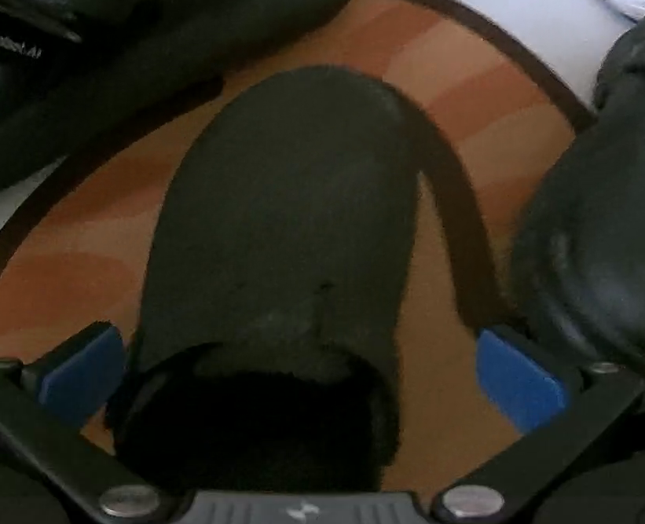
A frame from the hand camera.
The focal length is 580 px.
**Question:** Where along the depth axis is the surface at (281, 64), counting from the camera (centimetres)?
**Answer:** 32.6 centimetres from the camera.

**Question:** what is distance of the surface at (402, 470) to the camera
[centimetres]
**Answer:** Its depth is about 25.7 centimetres.

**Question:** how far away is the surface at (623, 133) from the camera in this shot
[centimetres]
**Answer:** Roughly 24.3 centimetres from the viewpoint.

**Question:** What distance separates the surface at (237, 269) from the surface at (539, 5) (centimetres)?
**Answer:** Roughly 30.1 centimetres.

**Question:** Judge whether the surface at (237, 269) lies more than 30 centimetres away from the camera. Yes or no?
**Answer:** no

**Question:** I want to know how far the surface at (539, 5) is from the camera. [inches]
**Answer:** The camera is 14.1 inches from the surface at (539, 5).

